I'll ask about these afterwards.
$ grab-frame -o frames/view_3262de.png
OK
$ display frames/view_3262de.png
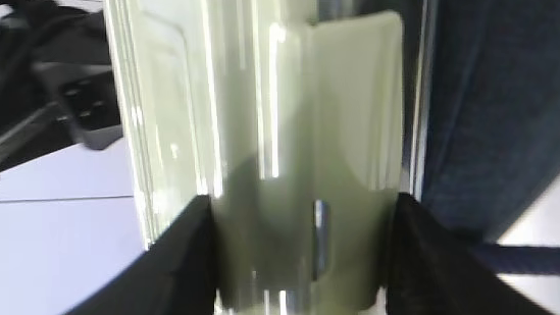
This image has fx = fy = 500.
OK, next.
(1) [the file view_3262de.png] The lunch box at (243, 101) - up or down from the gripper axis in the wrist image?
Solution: Up.
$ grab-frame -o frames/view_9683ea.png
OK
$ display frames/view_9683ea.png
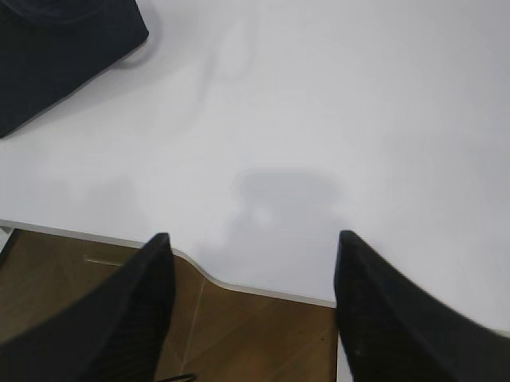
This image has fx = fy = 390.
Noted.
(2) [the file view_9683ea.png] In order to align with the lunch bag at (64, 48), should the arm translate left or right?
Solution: Left.
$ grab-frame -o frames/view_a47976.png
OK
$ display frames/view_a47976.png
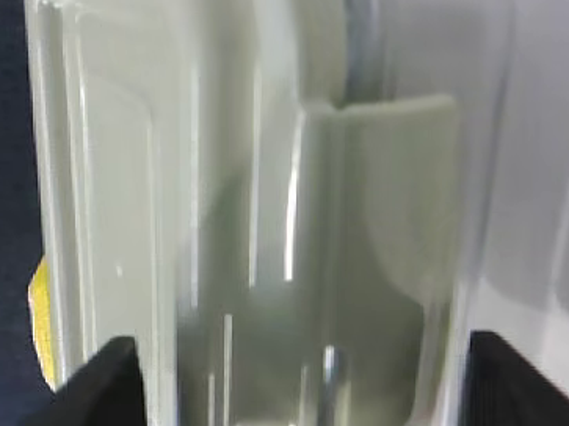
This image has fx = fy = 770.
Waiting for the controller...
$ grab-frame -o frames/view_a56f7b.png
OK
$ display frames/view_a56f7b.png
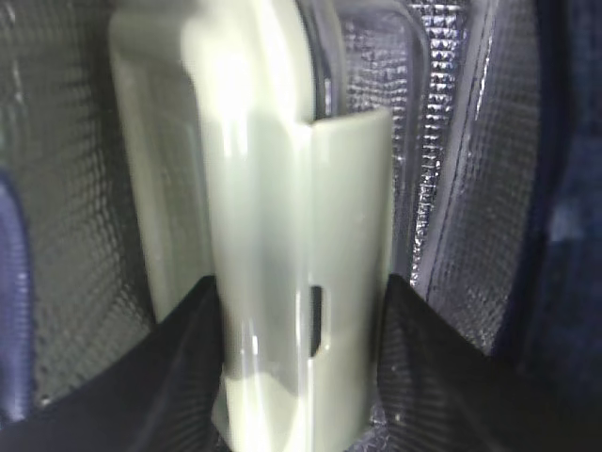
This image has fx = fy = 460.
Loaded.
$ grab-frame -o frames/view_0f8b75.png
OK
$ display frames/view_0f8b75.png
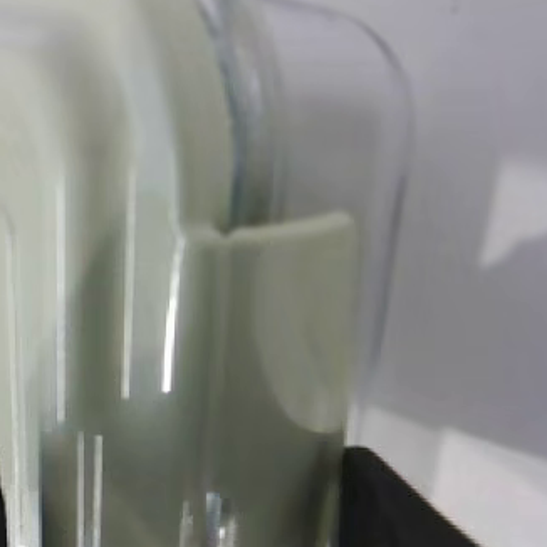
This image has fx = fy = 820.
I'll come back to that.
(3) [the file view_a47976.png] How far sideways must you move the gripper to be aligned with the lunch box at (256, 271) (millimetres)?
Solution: Left: 5 mm.
